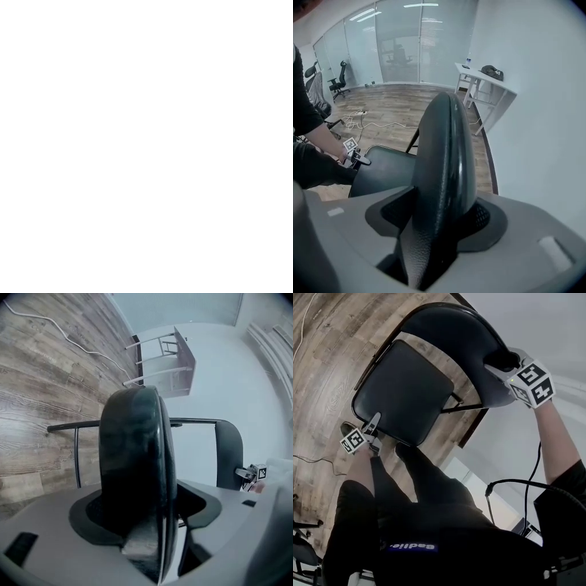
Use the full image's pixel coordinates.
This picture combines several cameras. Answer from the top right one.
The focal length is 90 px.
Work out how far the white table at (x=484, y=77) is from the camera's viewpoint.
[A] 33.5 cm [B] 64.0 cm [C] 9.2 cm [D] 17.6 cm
B
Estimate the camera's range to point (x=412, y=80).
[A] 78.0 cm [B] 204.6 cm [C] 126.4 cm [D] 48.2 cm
B
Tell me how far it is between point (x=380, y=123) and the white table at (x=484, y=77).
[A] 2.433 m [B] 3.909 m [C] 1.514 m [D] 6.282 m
C
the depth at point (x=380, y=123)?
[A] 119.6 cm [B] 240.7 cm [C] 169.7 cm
A
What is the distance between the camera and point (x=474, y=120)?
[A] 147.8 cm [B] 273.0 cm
A
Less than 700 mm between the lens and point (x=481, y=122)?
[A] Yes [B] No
B
